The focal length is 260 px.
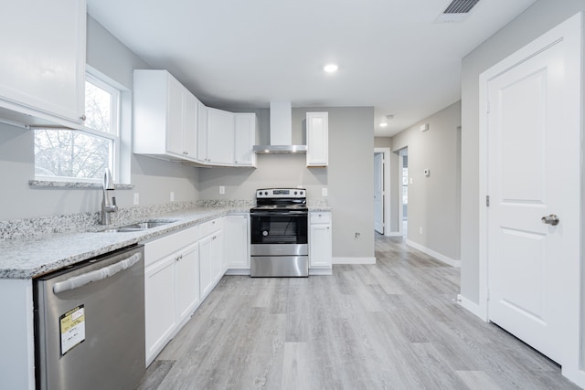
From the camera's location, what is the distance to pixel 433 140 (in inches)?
177

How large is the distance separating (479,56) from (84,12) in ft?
9.91

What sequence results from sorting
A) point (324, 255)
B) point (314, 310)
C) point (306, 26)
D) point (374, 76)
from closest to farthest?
point (306, 26) < point (314, 310) < point (374, 76) < point (324, 255)

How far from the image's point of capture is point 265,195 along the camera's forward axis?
13.1 ft

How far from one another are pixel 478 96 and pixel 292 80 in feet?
6.18

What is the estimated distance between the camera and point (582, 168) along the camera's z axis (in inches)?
60.4

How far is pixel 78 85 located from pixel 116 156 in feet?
3.29

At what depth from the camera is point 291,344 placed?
197 centimetres

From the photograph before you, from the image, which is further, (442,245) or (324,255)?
(442,245)

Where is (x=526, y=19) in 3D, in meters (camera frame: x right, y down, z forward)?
(1.70, -1.28, 1.93)

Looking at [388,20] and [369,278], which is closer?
[388,20]

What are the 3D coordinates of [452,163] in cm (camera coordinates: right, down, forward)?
(239, -48, 395)

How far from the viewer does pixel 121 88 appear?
7.72 feet

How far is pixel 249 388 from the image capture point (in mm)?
1539

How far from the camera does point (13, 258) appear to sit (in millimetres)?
1004

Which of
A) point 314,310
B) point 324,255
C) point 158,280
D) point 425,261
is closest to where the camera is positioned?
point 158,280

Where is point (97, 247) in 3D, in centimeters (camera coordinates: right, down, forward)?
(-88, 24, 119)

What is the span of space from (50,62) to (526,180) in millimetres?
2985

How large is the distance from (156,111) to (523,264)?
3.25 meters

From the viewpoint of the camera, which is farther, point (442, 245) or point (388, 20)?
point (442, 245)

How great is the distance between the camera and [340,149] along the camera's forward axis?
13.3 ft

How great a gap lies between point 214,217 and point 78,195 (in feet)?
4.33

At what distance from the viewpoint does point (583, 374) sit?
151 cm
